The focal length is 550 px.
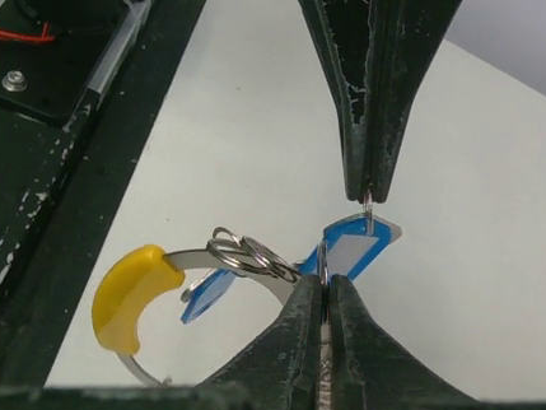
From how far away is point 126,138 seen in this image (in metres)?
0.40

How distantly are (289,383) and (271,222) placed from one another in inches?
12.89

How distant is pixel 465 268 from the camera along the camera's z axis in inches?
18.03

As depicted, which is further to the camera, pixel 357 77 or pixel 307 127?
pixel 307 127

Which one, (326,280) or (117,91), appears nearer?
(326,280)

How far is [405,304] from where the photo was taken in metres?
0.41

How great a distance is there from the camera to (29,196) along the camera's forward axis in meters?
0.34

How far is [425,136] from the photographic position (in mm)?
531

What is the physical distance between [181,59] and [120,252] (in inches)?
7.23

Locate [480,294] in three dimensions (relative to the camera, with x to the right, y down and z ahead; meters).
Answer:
(0.178, 0.077, 0.450)

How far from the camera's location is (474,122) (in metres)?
0.58

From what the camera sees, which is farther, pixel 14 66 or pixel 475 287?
pixel 475 287

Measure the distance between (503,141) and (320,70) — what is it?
228 millimetres

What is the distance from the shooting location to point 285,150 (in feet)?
1.47

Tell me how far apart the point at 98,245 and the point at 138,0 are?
22.1 cm

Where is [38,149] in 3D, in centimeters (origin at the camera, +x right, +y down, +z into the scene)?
(-14.5, -3.4, 35.9)

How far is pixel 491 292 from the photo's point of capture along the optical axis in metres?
0.46
